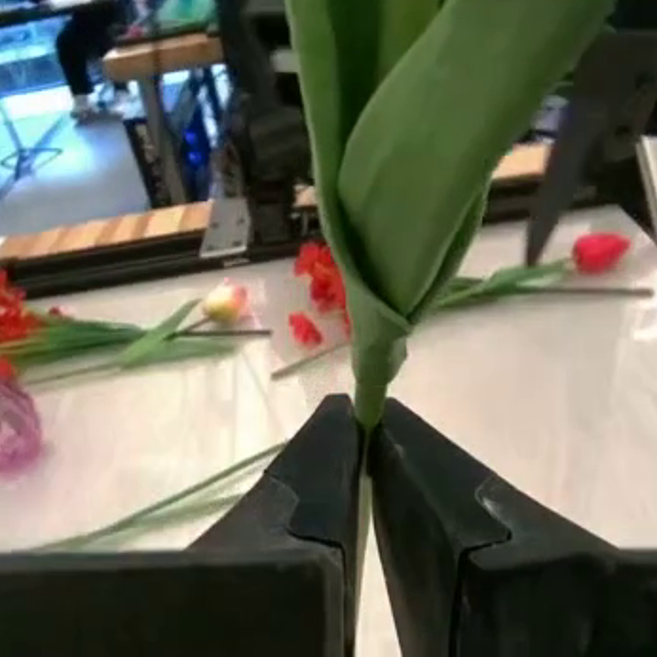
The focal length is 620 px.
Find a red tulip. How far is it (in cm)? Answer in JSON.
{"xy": [600, 247], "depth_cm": 54.5}
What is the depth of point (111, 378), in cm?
54.5
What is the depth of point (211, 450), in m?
0.456
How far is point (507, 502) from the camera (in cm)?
6.7
